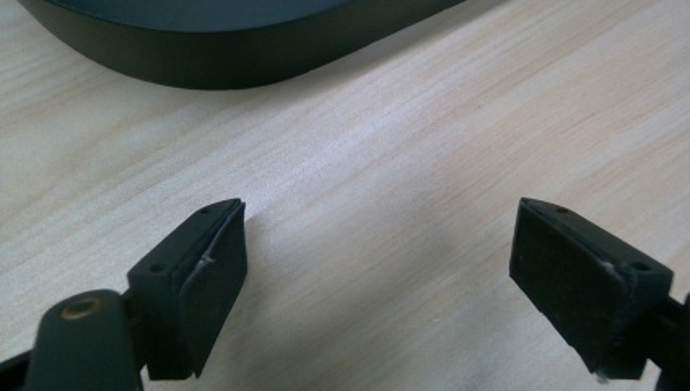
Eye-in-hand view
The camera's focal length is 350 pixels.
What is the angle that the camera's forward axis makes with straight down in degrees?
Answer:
14
